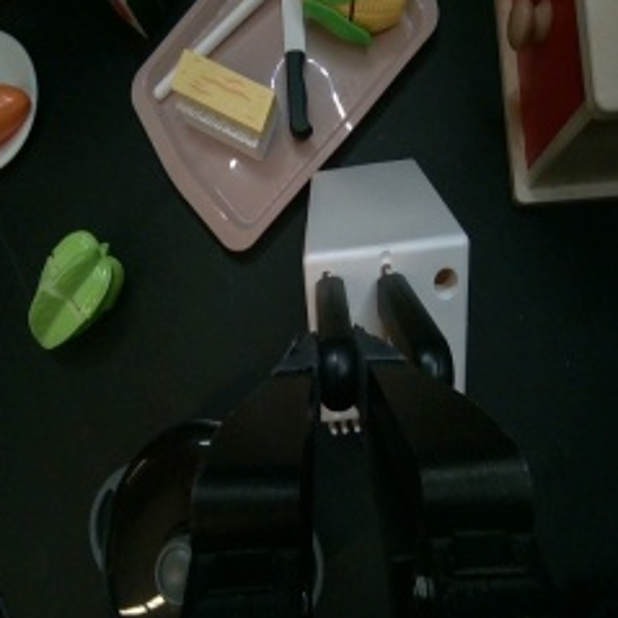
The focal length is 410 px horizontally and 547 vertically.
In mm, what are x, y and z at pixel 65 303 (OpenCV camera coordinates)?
(-189, -3, 315)

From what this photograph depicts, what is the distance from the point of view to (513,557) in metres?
0.068

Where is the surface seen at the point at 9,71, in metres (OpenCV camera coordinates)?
(-0.279, -0.166, 0.376)

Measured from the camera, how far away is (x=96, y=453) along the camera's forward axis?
1.091 feet

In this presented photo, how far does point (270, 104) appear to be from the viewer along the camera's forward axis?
1.021ft

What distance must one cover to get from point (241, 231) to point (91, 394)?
0.162 metres

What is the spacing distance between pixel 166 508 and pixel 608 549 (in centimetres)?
28.7

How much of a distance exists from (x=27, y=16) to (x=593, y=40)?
1.553ft

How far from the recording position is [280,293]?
33.0 cm

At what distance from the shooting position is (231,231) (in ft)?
1.090

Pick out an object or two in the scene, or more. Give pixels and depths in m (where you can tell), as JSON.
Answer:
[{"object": "white knife block", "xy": [386, 234]}, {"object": "green starfruit", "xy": [73, 288], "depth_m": 0.314}]

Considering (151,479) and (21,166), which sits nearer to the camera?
(151,479)

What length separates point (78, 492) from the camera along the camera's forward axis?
0.330 meters

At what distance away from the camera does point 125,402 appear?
1.098ft

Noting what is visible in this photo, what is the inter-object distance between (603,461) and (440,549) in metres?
0.281

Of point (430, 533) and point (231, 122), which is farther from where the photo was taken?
point (231, 122)

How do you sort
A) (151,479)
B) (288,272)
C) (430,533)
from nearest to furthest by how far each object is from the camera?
(430,533), (151,479), (288,272)

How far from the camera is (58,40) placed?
0.385 m
